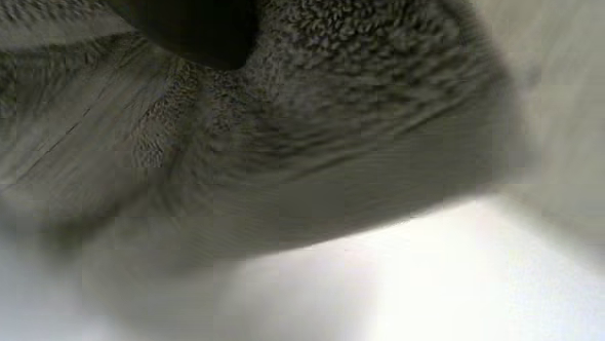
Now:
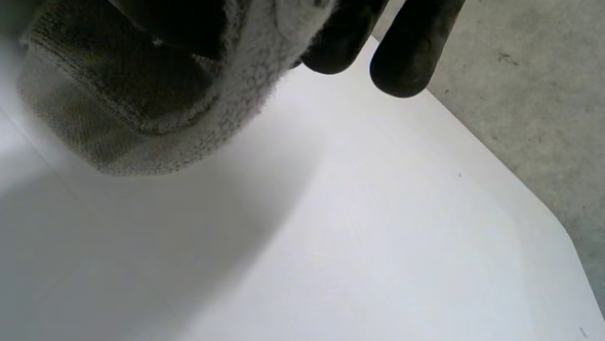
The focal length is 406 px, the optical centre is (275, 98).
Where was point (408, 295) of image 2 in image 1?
out of view
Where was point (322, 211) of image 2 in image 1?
out of view
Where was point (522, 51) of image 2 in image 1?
out of view
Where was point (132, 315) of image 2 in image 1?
out of view
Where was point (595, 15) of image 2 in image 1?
out of view
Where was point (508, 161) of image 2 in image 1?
out of view
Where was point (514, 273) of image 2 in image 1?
out of view
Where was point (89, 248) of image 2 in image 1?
out of view
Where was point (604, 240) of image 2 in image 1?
out of view
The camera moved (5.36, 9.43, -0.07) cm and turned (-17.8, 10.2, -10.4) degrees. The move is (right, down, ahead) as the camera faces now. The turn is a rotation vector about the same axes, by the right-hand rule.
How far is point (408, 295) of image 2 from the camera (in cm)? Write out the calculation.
Same point in image 1: out of view, so can't triangulate
Estimated depth ≈ 23.1 cm
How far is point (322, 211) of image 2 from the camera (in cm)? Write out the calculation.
Same point in image 1: out of view, so can't triangulate
Estimated depth ≈ 23.5 cm
